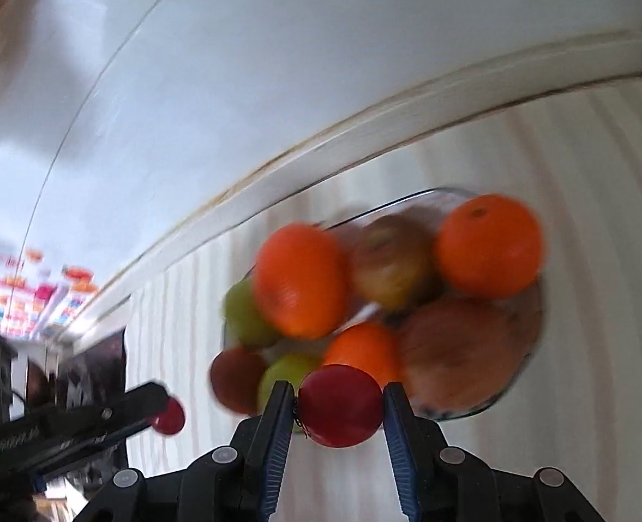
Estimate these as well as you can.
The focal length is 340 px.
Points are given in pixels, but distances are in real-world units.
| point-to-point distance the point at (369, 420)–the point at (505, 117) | 267 millimetres |
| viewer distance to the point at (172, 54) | 198 millimetres |
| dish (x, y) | (528, 321) |
